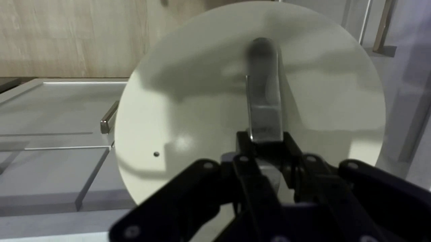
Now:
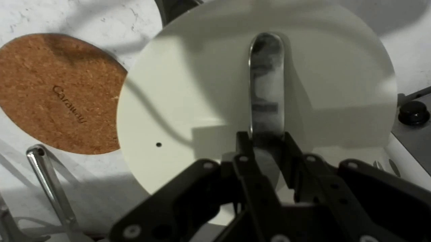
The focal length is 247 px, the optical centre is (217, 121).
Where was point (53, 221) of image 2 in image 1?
out of view
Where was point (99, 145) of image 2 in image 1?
out of view
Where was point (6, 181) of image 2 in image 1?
out of view
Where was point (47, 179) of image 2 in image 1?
out of view
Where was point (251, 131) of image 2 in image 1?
moved
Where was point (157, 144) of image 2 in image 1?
moved
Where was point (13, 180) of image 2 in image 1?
out of view
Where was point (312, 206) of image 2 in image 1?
on the gripper
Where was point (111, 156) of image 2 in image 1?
out of view
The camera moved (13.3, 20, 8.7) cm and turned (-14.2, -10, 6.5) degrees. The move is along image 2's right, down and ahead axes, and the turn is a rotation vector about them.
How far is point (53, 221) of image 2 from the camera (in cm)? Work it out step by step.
Match in image 1: out of view, so can't triangulate
Estimated depth: about 49.3 cm
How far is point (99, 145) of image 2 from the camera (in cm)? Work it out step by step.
Match in image 1: out of view, so can't triangulate
Estimated depth: about 35.5 cm
